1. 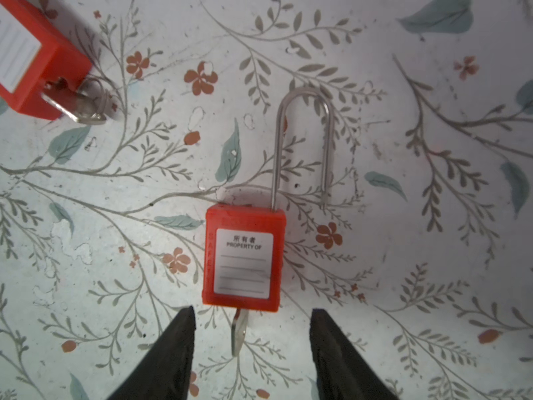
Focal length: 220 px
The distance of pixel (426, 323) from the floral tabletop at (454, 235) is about 0.049 m.
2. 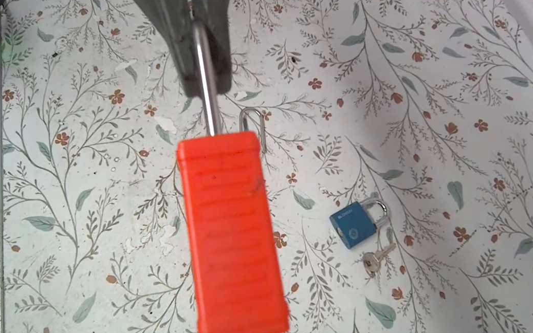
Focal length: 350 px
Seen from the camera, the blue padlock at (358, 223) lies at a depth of 0.368 m.
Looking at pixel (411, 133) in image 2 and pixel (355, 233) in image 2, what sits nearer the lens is pixel (355, 233) in image 2.
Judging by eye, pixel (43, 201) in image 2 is 0.365 m from the camera.
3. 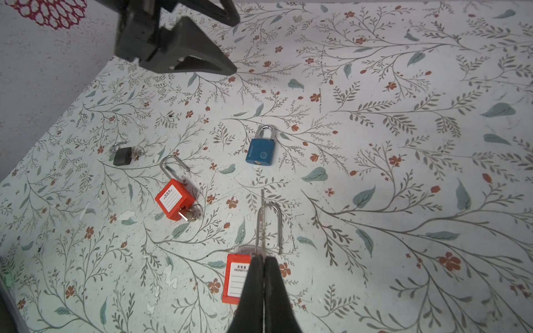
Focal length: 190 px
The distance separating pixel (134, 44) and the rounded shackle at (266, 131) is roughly 0.190 m.
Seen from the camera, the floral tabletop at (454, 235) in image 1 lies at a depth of 0.126 m.
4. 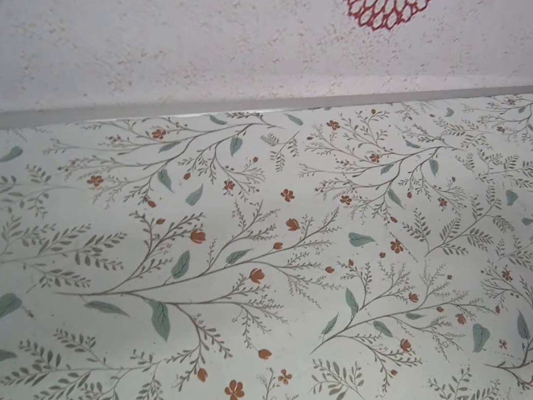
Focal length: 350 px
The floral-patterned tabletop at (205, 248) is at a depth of 0.366 m.
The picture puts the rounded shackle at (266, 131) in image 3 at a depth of 0.299 m.
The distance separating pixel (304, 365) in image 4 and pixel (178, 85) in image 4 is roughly 0.378 m.
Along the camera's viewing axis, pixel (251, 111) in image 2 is 0.428 m out.
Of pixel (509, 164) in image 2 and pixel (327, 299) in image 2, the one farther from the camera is pixel (509, 164) in image 2.
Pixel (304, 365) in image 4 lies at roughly 0.307 m from the camera.
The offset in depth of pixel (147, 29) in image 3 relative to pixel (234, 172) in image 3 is -0.150 m.
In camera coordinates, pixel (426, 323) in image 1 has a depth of 0.133 m.
